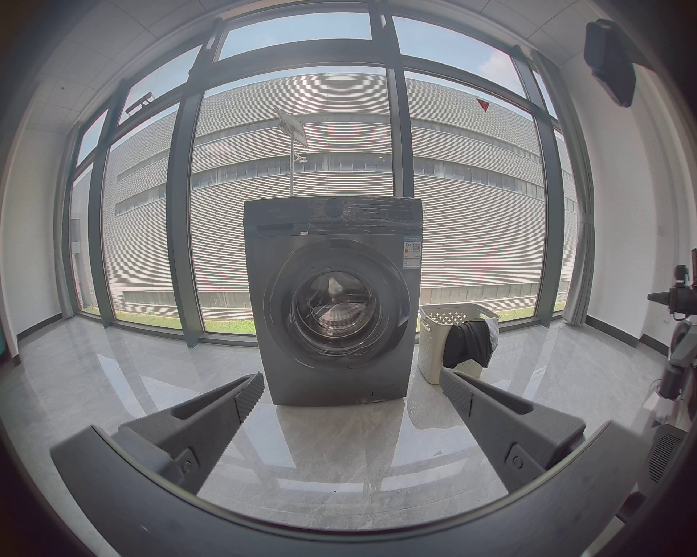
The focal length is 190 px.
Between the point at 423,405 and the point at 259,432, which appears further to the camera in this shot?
the point at 423,405

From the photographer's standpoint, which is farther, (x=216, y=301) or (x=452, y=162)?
(x=216, y=301)

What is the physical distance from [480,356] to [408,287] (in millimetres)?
476

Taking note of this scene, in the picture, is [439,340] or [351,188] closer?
[439,340]

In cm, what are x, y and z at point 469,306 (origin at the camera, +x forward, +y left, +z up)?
(97.7, -70.3, -16.8)

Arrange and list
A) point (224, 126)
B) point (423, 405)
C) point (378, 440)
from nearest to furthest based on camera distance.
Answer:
point (378, 440) < point (423, 405) < point (224, 126)

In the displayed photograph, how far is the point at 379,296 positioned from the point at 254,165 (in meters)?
1.128

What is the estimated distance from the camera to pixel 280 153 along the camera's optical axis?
1017 mm

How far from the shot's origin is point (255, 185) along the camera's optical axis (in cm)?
105.5

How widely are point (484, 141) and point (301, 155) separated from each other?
132.4 cm

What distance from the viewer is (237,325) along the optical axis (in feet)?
4.065

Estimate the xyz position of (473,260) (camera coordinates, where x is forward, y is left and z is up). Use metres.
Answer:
(1.186, -0.888, 0.127)

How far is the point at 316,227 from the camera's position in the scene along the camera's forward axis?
1.856ft

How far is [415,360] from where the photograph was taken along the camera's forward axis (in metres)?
1.032

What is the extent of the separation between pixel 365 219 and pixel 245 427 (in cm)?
91.5

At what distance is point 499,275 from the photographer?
1.221m

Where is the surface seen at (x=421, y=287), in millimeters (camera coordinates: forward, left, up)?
(1209, -489, -65)

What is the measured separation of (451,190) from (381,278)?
93.3 cm

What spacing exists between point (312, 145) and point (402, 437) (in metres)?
1.547

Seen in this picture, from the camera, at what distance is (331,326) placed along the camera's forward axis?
658 millimetres

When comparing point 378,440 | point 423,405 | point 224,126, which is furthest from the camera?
point 224,126

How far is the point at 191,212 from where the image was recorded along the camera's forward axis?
1066 mm

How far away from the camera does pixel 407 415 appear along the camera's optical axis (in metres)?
0.666
